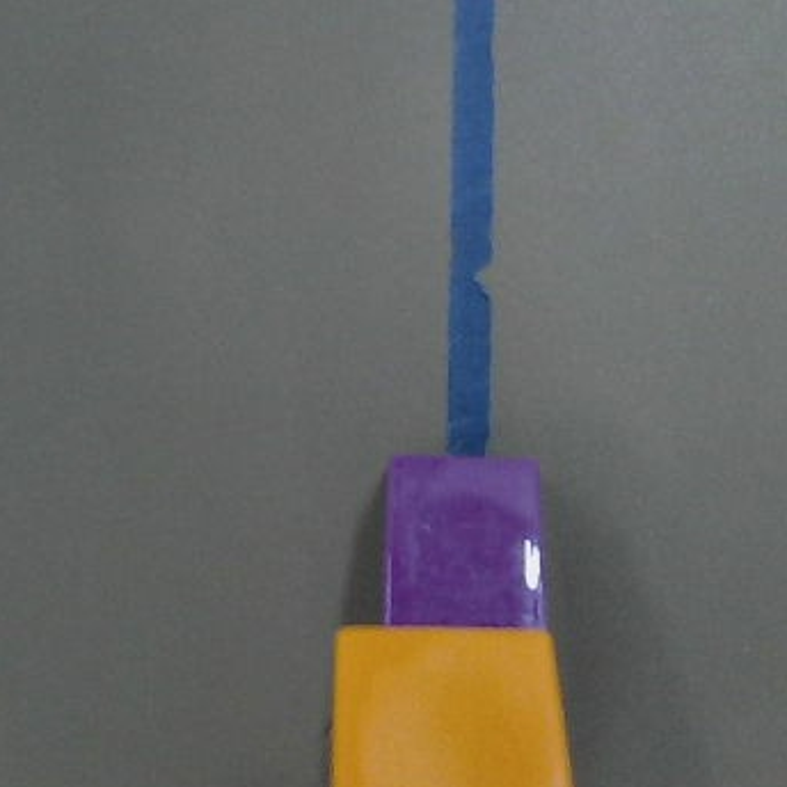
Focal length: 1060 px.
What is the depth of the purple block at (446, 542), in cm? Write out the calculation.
Actual size ≈ 3.0 cm
Endpoints: (383, 542), (541, 542)
Size in pixels = 541 - 383 = 158 px
Distance from the camera = focal length × actual size / size in pixels = 1060 × 3.0 / 158 = 20.1 cm
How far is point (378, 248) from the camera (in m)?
0.25
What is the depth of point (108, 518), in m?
0.24
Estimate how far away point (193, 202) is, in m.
0.25
